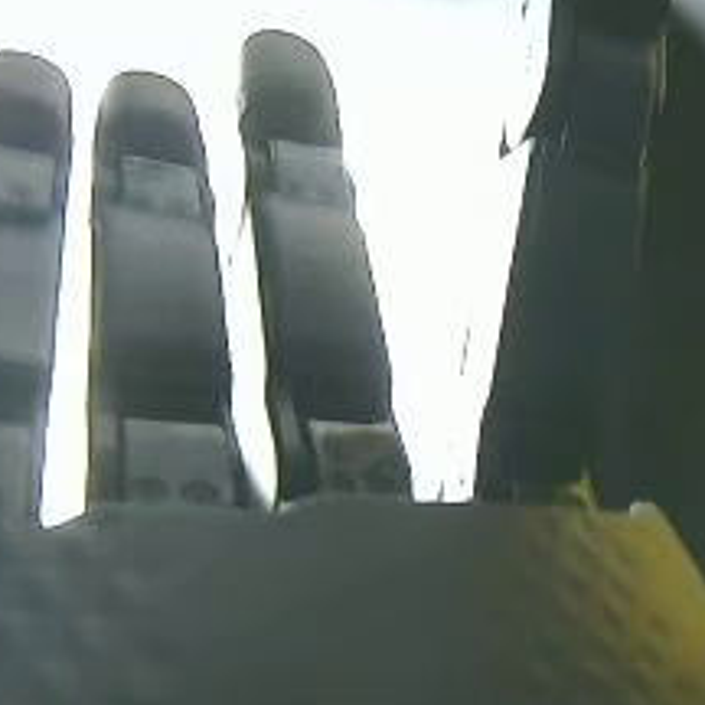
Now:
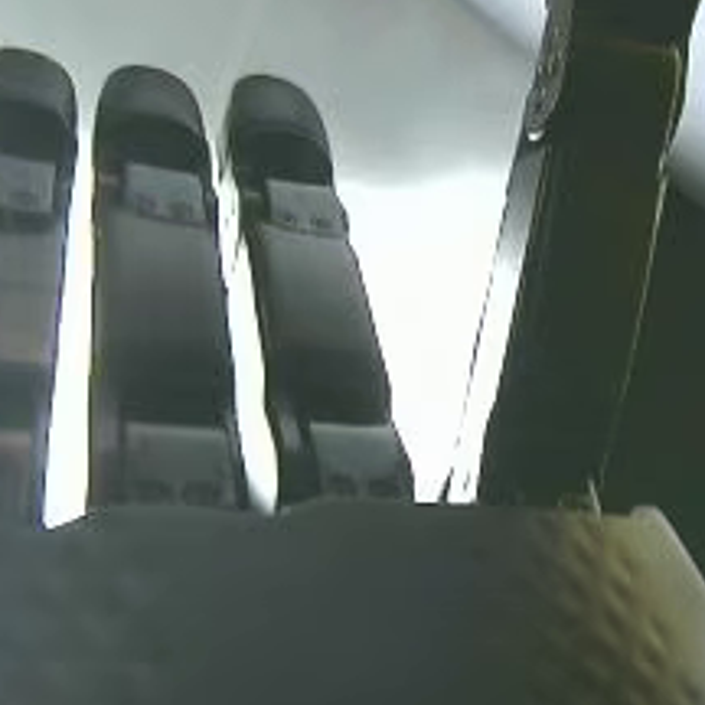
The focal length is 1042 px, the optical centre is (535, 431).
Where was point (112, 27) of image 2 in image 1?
out of view
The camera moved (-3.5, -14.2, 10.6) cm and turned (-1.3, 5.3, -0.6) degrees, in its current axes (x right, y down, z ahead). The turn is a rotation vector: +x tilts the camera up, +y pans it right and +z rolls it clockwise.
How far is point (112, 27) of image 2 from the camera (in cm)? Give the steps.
Match in image 1: out of view, so can't triangulate
Depth ≈ 35.7 cm
